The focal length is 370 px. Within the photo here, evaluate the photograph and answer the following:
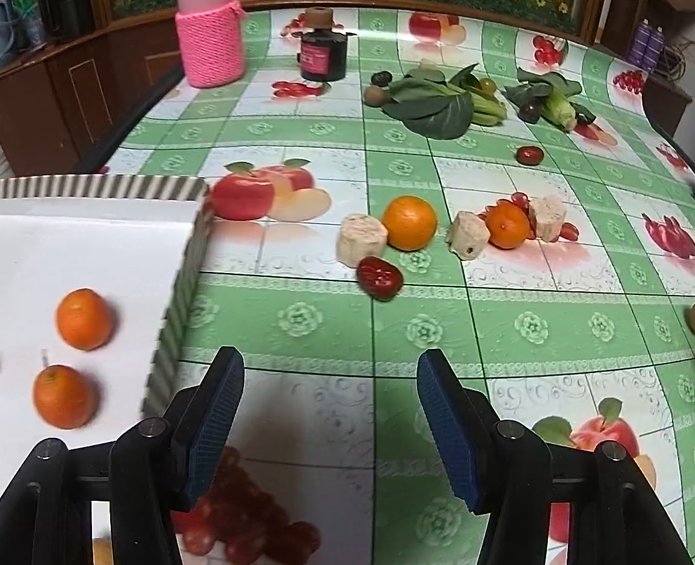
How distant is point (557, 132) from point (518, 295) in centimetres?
28.9

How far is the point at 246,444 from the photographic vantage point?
0.503 ft

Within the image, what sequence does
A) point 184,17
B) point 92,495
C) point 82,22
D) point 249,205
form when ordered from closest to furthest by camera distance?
point 92,495 → point 249,205 → point 184,17 → point 82,22

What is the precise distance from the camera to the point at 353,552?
0.126 meters

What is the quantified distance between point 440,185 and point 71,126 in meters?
1.412

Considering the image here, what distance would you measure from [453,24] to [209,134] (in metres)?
0.416

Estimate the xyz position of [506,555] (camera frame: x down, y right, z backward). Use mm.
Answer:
(45, 27, -45)

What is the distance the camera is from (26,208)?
0.207 meters

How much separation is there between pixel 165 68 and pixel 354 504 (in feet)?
4.580

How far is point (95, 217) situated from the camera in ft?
0.721

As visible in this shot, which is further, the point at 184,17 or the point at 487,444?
the point at 184,17

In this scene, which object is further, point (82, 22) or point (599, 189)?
point (82, 22)

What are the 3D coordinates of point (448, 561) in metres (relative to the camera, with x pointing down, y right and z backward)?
(0.120, 0.045, -0.124)

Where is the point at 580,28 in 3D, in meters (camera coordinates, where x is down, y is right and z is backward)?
(-0.976, 0.938, -0.996)

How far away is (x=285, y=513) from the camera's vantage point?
0.135 m

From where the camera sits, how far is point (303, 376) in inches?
6.98

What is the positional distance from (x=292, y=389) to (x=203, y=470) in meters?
0.100

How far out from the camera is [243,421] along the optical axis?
6.30 inches

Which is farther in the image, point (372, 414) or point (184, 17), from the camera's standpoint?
point (184, 17)

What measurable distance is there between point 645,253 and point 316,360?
29.5cm

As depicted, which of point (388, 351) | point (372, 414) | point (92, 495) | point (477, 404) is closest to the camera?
point (92, 495)

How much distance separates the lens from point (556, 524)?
0.130 m

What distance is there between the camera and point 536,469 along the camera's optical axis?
0.064 meters
